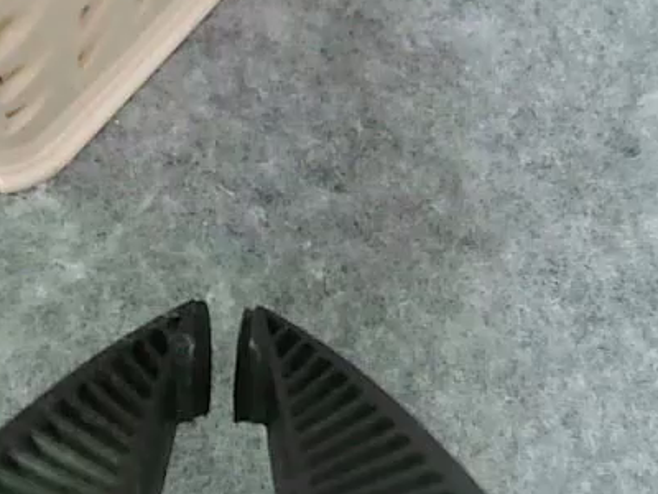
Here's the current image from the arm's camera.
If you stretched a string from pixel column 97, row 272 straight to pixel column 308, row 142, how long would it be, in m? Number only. 0.055
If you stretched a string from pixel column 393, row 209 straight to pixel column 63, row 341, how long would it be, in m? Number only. 0.077
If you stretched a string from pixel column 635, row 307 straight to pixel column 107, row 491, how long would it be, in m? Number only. 0.140
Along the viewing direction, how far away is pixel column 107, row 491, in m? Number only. 0.088
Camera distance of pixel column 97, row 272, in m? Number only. 0.147
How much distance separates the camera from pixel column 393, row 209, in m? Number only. 0.171
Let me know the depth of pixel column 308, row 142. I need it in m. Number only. 0.167
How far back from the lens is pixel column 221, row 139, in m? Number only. 0.160
